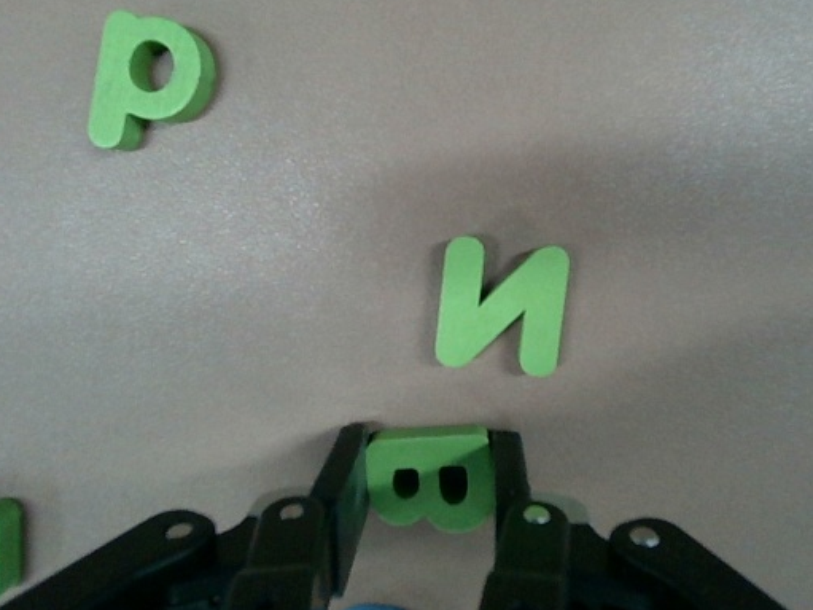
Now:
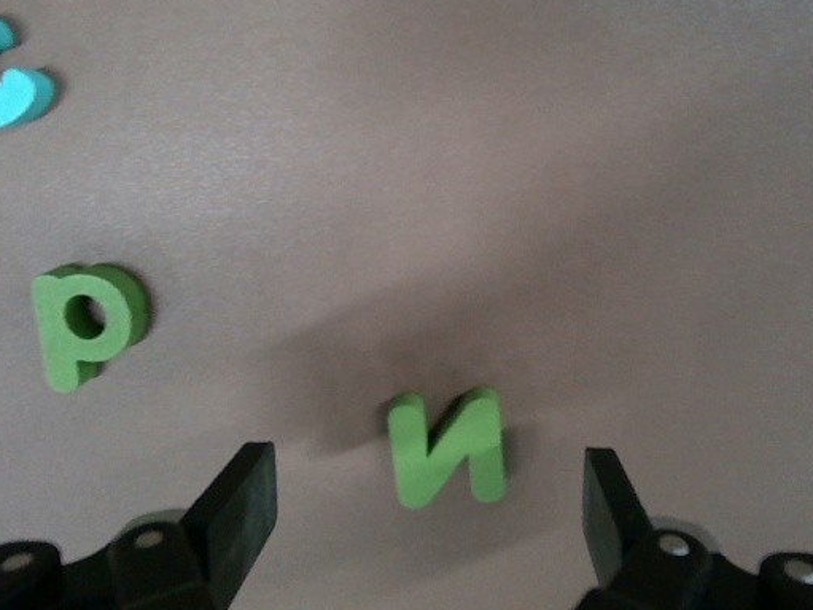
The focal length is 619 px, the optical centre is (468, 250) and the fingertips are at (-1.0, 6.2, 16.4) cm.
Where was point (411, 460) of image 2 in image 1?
[460, 305]
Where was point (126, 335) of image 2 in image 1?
[188, 96]
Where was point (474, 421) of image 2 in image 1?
[541, 271]
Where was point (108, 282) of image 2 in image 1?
[188, 33]
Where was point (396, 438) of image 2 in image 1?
[450, 275]
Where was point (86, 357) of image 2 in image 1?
[138, 111]
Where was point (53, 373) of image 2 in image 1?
[97, 121]
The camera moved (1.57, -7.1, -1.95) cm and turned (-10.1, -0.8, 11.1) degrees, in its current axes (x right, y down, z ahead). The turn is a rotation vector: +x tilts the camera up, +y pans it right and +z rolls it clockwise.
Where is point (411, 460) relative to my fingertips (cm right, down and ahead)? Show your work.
Same point in image 1: (460, 305)
Lens distortion: small
Corrected for the turn = (460, 305) rotated by (10.1, 0.8, -11.1) degrees = (469, 196)
Parallax in y = 196 - 460 = -264 px
Pixels from centre = 196 - 250 = -54 px
Depth = (focal length * move down - pixels from centre * move ahead) / parallax = (619 * (-7.1) - (-54) * (-1.95)) / (-264) = (-4394.9 - 105.3) / (-264) = -4500.2 / (-264) = 17.0 cm
Right of the camera = (x - centre x) * depth / focal length = (411 - 468) * 17.0 / 619 = -1.6 cm
Down from the camera = (y - centre y) * depth / focal length = (460 - 250) * 17.0 / 619 = 5.8 cm
Offset = (right, down, depth) - fingertips = (-1.6, 5.8, 17.0) - (-1.0, 6.2, 16.4) = (-0.6, -0.4, 0.6) cm
If I closed now, would that point be between the fingertips? maybe
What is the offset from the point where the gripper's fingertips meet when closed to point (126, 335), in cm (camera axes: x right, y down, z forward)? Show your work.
Same point in image 1: (188, 96)
Lens distortion: small
Corrected for the turn = (188, 96) rotated by (10.1, 0.8, -11.1) degrees = (147, 36)
Parallax in y = 36 - 335 = -299 px
Pixels from centre = 36 - 250 = -214 px
Depth = (focal length * move down - pixels from centre * move ahead) / parallax = (619 * (-7.1) - (-214) * (-1.95)) / (-299) = (-4394.9 - 417.3) / (-299) = -4812.2 / (-299) = 16.1 cm
Right of the camera = (x - centre x) * depth / focal length = (126 - 468) * 16.1 / 619 = -8.9 cm
Down from the camera = (y - centre y) * depth / focal length = (335 - 250) * 16.1 / 619 = 2.2 cm
Offset = (right, down, depth) - fingertips = (-8.9, 2.2, 16.1) - (-1.0, 6.2, 16.4) = (-7.9, -4.0, -0.3) cm
If I closed now, would that point be between the fingertips? no
